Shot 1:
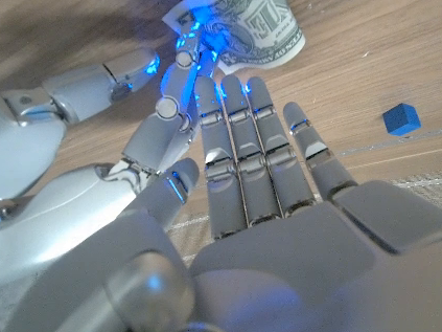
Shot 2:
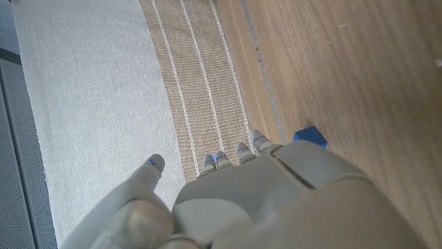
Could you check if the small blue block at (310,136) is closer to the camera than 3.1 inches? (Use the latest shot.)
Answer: nope
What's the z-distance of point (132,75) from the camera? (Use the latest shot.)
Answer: 23.8 inches
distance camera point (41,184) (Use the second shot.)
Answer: 44.7 inches
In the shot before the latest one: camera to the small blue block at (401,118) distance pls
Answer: 9.6 inches
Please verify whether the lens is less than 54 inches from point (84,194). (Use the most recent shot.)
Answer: yep
